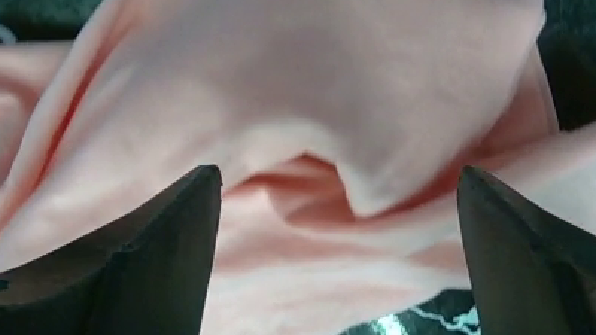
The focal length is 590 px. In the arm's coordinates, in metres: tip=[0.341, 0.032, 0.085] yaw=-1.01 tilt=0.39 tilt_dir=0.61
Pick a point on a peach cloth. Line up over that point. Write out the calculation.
Peach cloth: pixel (340, 73)
Going straight down, the gripper lands at: (341, 109)
Gap right in the image ≈ 0.000 m
Gap up in the image ≈ 0.011 m
Image right, in the arm's axes = (cos(yaw), sin(yaw)) = (cos(-1.01), sin(-1.01)) = (0.532, -0.847)
Image up, in the arm's axes = (-sin(yaw), cos(yaw)) = (0.847, 0.532)
Move = gap right × image right + gap up × image up = 0.000 × (0.532, -0.847) + 0.011 × (0.847, 0.532) = (0.009, 0.006) m
Goal = tip + move = (0.341, 0.032) + (0.009, 0.006) = (0.350, 0.038) m
Length of the move = √(0.009² + 0.006²) = 0.011 m
Lined up already (within 0.02 m)? 0.011 < 0.02, so yes
